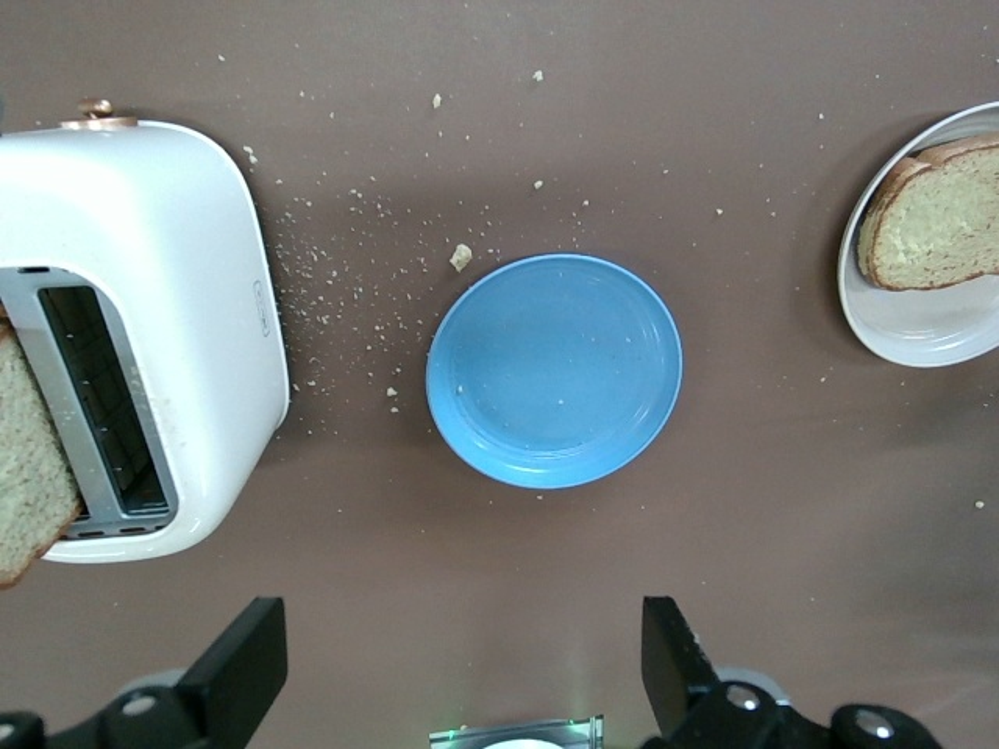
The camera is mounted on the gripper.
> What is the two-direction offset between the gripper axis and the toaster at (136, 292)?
left by 159mm; up by 93mm
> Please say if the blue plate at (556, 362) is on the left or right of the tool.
right
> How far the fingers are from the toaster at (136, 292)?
approximately 219mm
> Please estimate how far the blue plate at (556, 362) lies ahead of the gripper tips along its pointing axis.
approximately 320mm
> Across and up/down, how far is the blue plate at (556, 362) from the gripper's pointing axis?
right by 50mm; up by 49mm
